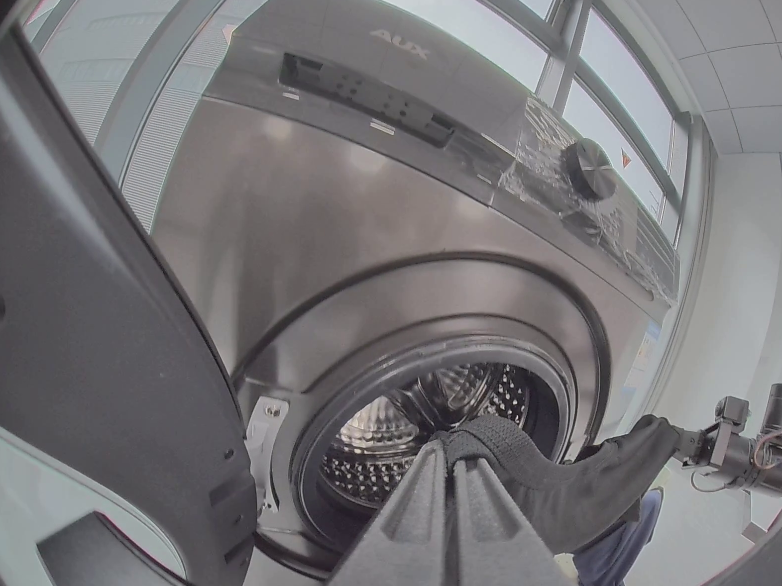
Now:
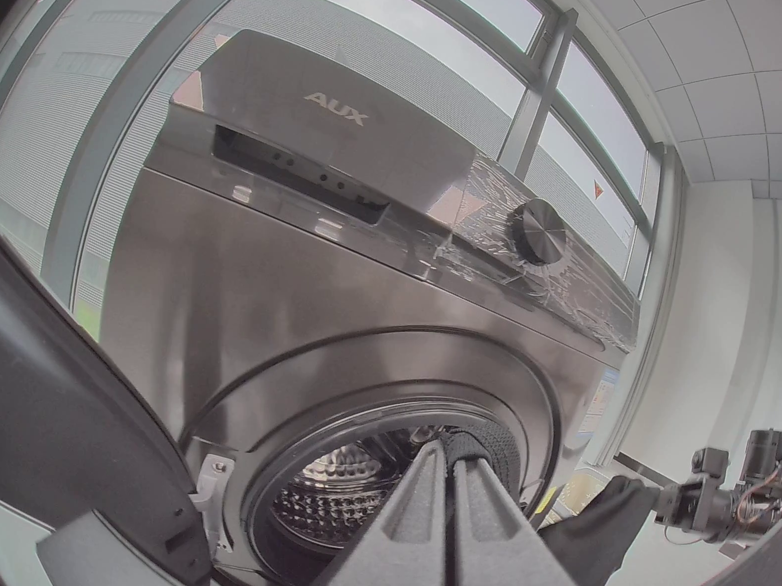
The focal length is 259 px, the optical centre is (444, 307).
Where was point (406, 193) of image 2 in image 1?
[470, 119]
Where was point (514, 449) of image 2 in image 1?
[566, 397]
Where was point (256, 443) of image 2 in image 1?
[312, 383]
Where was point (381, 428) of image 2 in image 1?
[443, 363]
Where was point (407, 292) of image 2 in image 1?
[472, 217]
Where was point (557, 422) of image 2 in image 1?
[605, 370]
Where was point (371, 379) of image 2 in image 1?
[434, 310]
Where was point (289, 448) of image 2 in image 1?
[347, 387]
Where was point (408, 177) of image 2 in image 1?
[471, 106]
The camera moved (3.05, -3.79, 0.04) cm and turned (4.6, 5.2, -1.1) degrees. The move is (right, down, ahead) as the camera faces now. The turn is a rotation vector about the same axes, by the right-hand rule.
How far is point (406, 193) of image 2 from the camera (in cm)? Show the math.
In image 1: (470, 119)
Lens distortion: too large to triangulate
Depth ≈ 15.9 cm
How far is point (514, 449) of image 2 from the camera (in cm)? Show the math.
In image 1: (566, 397)
Lens distortion: too large to triangulate
Depth ≈ 27.2 cm
